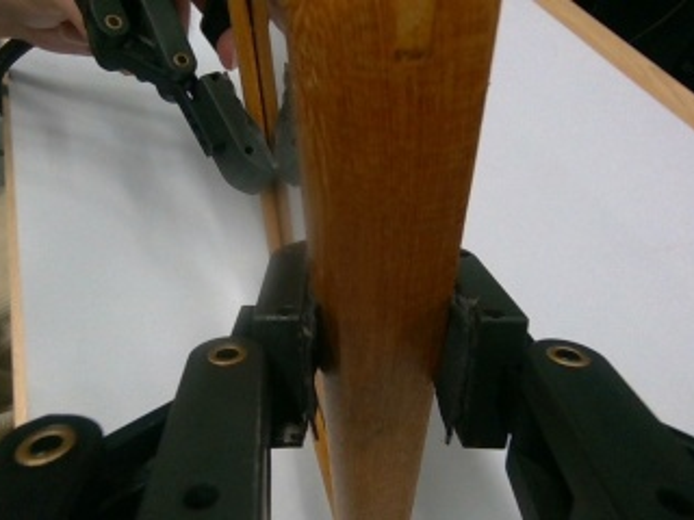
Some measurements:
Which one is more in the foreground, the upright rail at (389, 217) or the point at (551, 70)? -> The nearer one is the upright rail at (389, 217).
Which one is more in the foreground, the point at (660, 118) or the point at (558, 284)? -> The nearer one is the point at (558, 284).
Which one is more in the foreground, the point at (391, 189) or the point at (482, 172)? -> The nearer one is the point at (391, 189).
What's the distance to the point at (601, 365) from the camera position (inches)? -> The point at (601, 365) sits about 2.8 in away.
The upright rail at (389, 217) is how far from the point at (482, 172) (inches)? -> Looks like 11.4 in.
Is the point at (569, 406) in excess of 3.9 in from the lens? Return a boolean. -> False
